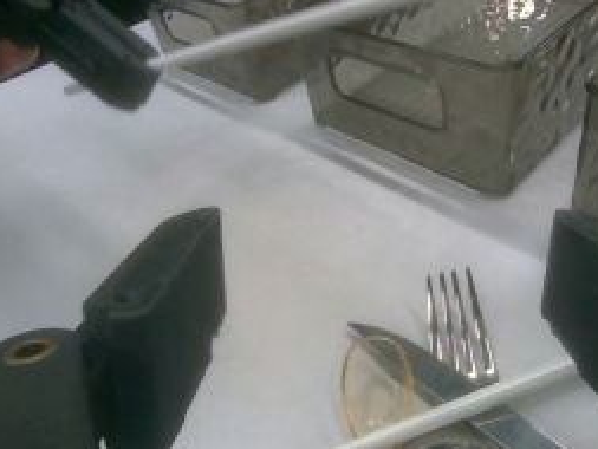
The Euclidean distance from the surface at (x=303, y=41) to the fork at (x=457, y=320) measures 19 cm.
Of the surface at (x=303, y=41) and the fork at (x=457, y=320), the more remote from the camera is the surface at (x=303, y=41).
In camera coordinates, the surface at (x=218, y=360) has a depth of 23 cm.
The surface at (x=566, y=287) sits 9 cm from the camera.
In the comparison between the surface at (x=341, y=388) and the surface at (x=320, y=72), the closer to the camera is the surface at (x=341, y=388).
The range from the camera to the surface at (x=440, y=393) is 19 cm.
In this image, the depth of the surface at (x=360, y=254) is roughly 26 cm.
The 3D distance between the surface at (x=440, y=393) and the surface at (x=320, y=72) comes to 20 cm.
